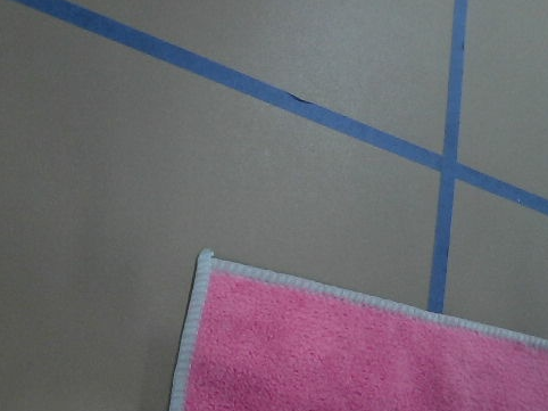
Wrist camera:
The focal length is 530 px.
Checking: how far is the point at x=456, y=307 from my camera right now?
~28.4 centimeters.
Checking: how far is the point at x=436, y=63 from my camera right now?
~32.3 centimeters.
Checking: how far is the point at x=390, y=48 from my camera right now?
~31.2 centimeters.
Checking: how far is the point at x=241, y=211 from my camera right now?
~24.9 centimeters.
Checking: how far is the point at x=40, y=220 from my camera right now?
~21.3 centimeters.
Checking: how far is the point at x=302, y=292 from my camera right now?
~24.7 centimeters.
